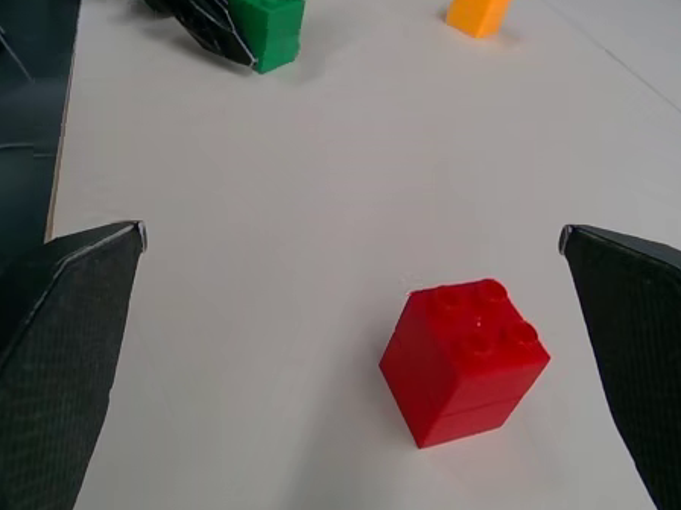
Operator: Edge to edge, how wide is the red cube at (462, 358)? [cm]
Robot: 4.7 cm
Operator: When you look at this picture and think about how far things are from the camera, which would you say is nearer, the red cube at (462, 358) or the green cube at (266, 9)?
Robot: The red cube is closest.
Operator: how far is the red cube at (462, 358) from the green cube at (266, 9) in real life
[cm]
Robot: Roughly 21.8 cm.
